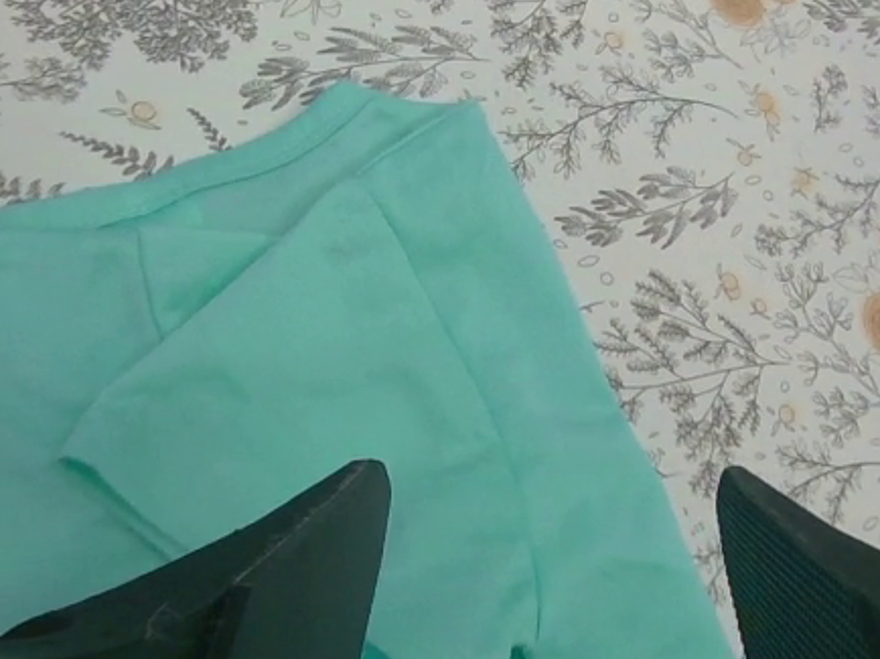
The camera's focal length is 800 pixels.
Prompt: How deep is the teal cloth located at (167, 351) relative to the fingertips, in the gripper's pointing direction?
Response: 96 mm

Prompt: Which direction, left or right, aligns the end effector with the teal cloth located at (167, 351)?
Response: left

